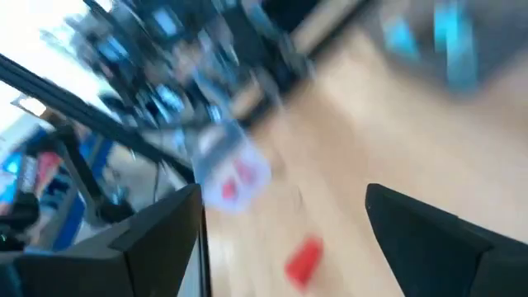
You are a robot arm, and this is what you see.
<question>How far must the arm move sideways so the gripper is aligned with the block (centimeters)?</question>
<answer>right 4.7 centimetres</answer>
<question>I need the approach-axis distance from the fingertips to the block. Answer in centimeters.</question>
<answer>~19.3 centimetres</answer>
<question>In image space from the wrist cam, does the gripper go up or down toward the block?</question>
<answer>down</answer>
